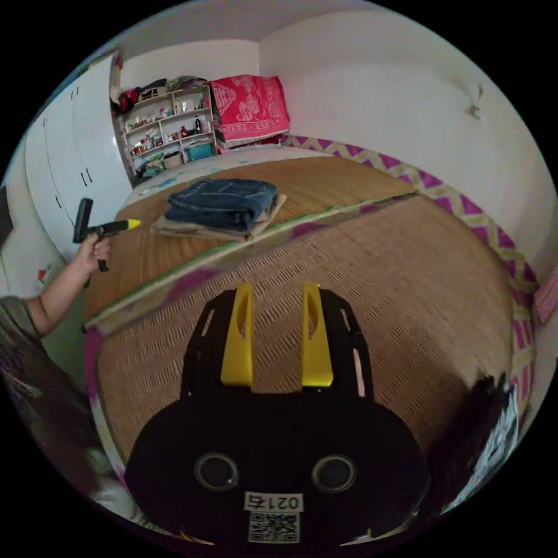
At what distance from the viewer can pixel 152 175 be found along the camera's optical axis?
1.734 metres

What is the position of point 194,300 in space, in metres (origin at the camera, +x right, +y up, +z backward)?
(-0.245, -0.049, -0.425)

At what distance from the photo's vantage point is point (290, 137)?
2146 mm

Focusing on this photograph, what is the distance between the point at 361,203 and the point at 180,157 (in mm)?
2931

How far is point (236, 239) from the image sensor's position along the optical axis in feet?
1.854

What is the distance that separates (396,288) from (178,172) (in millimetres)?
2472

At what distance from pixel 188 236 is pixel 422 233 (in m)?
1.122

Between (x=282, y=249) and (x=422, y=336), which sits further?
(x=282, y=249)

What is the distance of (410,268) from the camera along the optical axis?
0.495 metres

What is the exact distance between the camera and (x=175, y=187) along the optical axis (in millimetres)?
1091

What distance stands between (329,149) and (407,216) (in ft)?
5.958

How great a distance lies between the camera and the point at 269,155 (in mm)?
1619

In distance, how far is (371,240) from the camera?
0.586 m

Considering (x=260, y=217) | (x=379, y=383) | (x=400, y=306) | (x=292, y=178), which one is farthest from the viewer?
(x=292, y=178)

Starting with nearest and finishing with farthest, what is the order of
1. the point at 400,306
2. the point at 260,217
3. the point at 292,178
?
the point at 400,306 → the point at 260,217 → the point at 292,178

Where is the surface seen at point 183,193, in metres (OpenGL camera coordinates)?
(-0.429, 0.393, -0.582)

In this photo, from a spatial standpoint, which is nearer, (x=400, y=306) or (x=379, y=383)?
(x=379, y=383)

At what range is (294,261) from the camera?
0.512 metres

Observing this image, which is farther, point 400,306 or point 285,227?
point 285,227

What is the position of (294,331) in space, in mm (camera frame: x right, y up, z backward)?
(32, -112, -375)

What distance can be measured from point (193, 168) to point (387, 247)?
7.057ft

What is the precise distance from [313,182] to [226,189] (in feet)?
2.067

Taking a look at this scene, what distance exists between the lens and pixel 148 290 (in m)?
0.442
